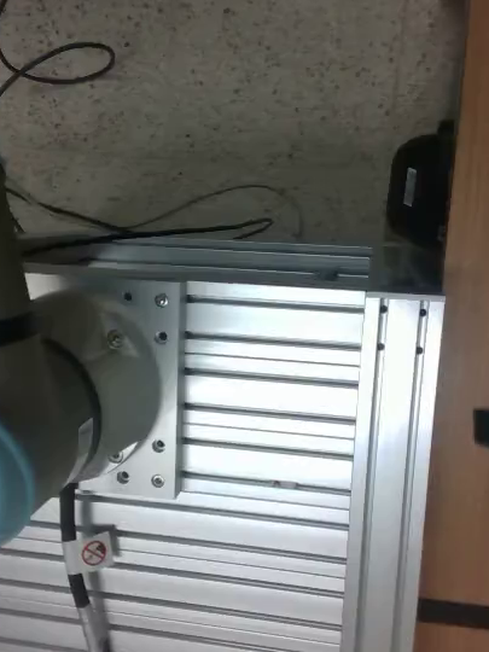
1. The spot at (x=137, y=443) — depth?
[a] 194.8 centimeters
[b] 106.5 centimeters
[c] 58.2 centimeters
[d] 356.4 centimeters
c
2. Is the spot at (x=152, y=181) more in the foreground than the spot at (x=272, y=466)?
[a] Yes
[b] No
b
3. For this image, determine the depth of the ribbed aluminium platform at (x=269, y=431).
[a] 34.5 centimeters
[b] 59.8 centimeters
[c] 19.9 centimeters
b
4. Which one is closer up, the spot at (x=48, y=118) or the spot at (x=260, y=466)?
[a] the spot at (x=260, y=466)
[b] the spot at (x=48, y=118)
a
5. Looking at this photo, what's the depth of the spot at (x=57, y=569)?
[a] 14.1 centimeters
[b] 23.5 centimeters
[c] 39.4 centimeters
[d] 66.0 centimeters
d
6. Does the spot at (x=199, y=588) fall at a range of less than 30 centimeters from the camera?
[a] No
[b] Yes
a
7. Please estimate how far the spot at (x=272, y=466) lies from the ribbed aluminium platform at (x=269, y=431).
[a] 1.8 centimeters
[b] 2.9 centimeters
b
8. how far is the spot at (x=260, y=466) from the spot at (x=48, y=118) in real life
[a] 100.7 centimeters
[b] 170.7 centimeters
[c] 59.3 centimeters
a
